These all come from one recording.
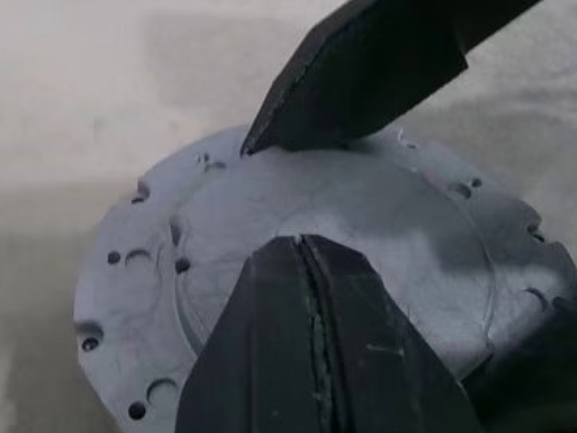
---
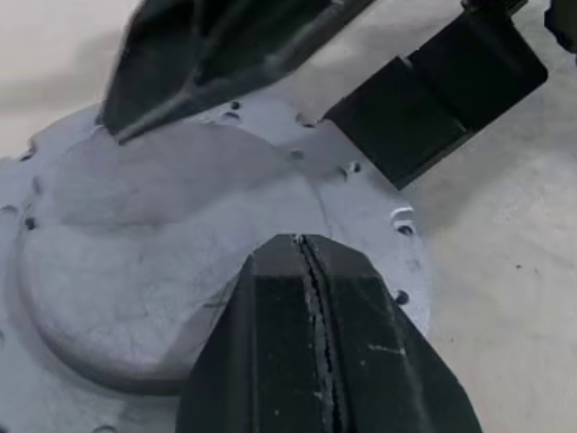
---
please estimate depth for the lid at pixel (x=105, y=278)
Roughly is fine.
Around 10 cm.
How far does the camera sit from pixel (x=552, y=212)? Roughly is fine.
Around 15 cm.
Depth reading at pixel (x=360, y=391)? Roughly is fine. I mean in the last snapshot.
Around 6 cm.
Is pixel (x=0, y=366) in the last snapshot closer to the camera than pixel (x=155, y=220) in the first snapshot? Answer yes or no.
Yes.
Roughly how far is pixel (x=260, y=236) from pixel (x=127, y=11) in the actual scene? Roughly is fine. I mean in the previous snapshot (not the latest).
Around 13 cm.
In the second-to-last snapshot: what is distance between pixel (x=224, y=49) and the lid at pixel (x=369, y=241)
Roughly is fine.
Around 11 cm.
